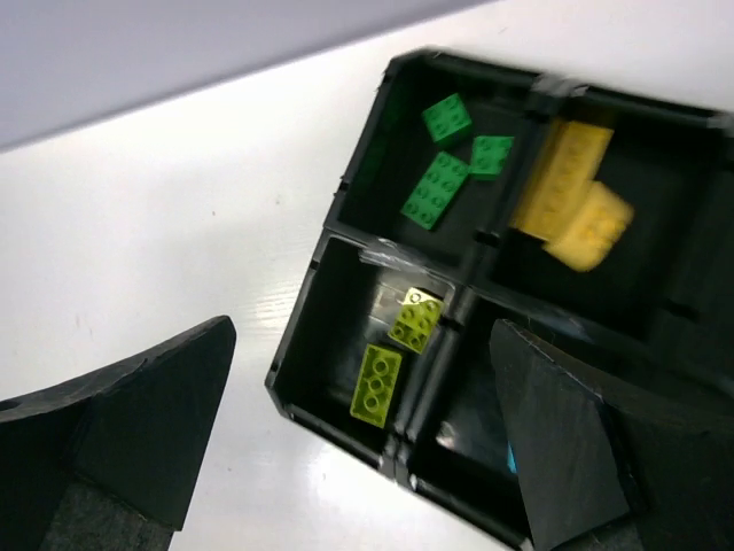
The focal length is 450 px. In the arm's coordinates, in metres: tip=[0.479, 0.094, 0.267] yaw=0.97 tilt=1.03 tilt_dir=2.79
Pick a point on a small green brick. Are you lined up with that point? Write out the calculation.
Small green brick: at (447, 119)
Going straight down, the gripper lands at: (464, 325)
Error right in the image ≈ -0.021 m
Error up in the image ≈ 0.172 m
Image right, in the arm's axes = (cos(yaw), sin(yaw)) = (cos(0.97), sin(0.97)) = (0.565, 0.825)
Image up, in the arm's axes = (-sin(yaw), cos(yaw)) = (-0.825, 0.565)
Move = error right × image right + error up × image up = -0.021 × (0.565, 0.825) + 0.172 × (-0.825, 0.565) = (-0.154, 0.080) m
Target = tip + move = (0.479, 0.094) + (-0.154, 0.080) = (0.325, 0.174) m
Distance to move = √((-0.154)² + 0.080²) = 0.174 m
Lined up (within 0.02 m)? 0.174 ≥ 0.02, so no
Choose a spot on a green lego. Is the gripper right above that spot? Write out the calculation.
Green lego: at (444, 177)
Going straight down, the gripper lands at: (464, 325)
Error right in the image ≈ -0.026 m
Error up in the image ≈ 0.124 m
Image right, in the arm's axes = (cos(yaw), sin(yaw)) = (cos(0.97), sin(0.97)) = (0.565, 0.825)
Image up, in the arm's axes = (-sin(yaw), cos(yaw)) = (-0.825, 0.565)
Move = error right × image right + error up × image up = -0.026 × (0.565, 0.825) + 0.124 × (-0.825, 0.565) = (-0.117, 0.049) m
Target = tip + move = (0.479, 0.094) + (-0.117, 0.049) = (0.362, 0.143) m
Distance to move = √((-0.117)² + 0.049²) = 0.127 m
Lined up (within 0.02 m)? 0.127 ≥ 0.02, so no
